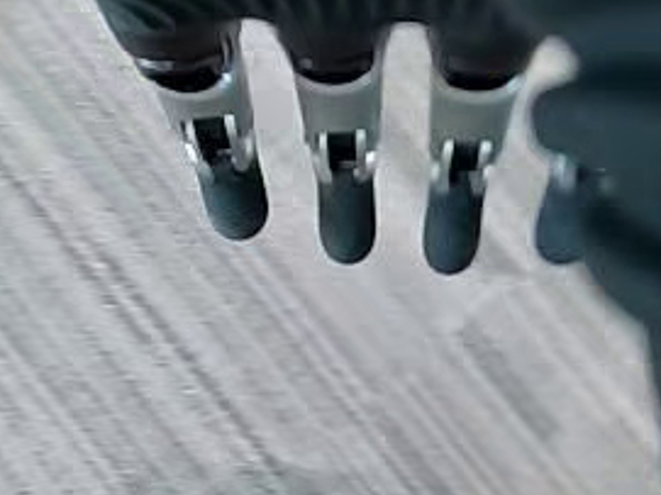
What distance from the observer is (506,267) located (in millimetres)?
571

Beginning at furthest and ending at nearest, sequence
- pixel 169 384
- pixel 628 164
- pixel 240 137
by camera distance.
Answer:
1. pixel 169 384
2. pixel 240 137
3. pixel 628 164

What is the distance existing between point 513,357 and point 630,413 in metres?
0.10

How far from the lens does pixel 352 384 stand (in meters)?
0.54

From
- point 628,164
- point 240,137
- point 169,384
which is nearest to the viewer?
point 628,164

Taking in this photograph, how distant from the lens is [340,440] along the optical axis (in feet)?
1.72

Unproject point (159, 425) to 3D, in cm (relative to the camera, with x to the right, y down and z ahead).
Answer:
(-11.2, 12.0, 52.4)

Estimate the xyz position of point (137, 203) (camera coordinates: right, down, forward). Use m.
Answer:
(-0.130, -0.027, 0.572)

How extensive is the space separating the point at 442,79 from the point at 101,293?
455mm

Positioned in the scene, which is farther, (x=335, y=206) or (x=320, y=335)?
(x=320, y=335)

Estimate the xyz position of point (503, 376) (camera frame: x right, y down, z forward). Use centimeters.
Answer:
(12.6, 9.3, 54.1)

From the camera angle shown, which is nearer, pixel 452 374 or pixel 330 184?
pixel 330 184

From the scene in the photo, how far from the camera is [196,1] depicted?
0.09m

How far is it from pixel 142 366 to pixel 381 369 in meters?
0.16

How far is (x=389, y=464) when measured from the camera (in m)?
0.52

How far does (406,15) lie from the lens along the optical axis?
0.09m

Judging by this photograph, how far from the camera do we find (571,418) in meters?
0.53

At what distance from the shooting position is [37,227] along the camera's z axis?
0.56 metres

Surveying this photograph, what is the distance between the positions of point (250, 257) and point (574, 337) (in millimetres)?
246

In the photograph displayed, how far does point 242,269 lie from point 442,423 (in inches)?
7.01

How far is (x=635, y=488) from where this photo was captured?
51.8 centimetres

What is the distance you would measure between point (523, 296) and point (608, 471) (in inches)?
5.78

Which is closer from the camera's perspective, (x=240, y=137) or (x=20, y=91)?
(x=240, y=137)
